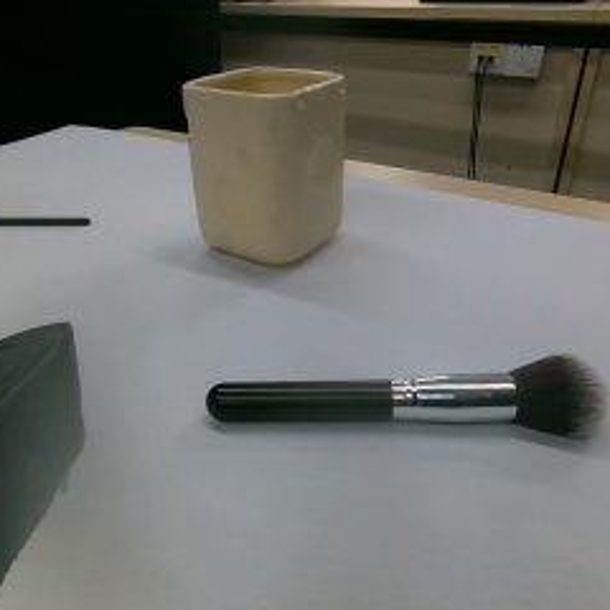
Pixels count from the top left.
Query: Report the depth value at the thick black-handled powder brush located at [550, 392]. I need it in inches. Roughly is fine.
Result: Roughly 9 in from the viewpoint.
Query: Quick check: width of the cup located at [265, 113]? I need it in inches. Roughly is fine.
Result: 4 in wide.
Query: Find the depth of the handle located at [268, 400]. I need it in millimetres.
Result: Approximately 233 mm.
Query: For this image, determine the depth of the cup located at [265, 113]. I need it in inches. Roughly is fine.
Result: About 12 in from the camera.
